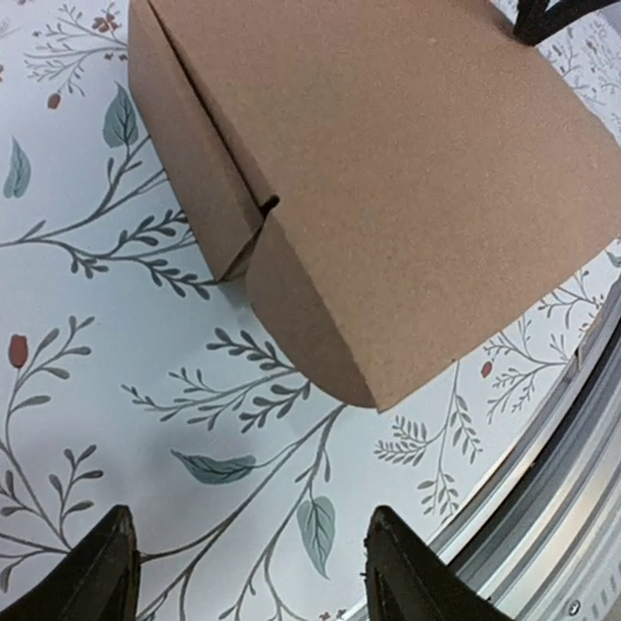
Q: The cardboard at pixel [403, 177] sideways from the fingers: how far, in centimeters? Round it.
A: The side-to-side move that centers the gripper on the cardboard at pixel [403, 177] is 4 centimeters right.
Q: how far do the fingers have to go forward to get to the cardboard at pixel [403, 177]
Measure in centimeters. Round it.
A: Looking down the gripper's axis, the fingertips are behind the cardboard at pixel [403, 177] by 5 centimeters.
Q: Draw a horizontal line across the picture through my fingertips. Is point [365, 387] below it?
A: No.
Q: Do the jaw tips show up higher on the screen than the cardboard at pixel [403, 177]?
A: No.
